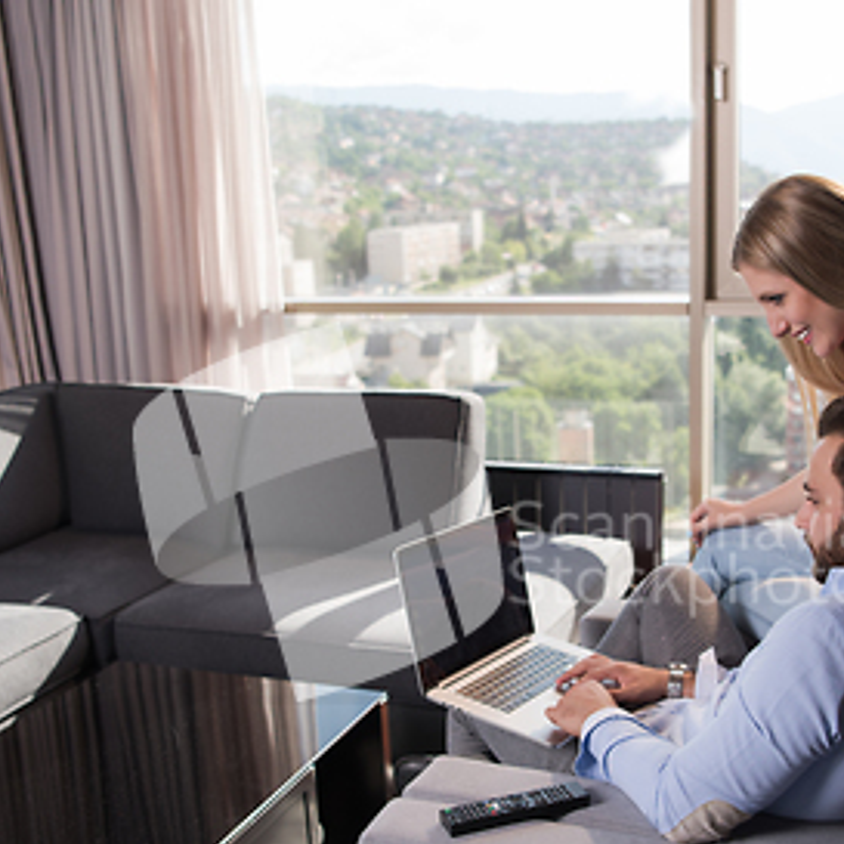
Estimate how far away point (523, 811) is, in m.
1.283
